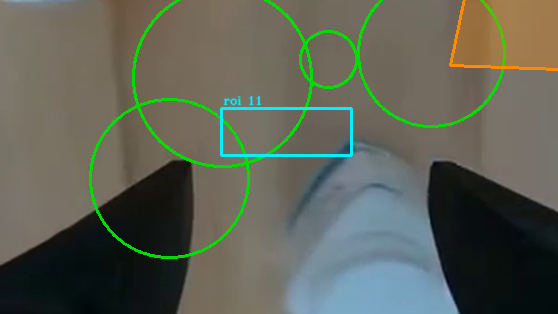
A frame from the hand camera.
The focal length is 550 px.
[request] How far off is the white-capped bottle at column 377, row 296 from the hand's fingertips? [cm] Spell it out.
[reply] five centimetres
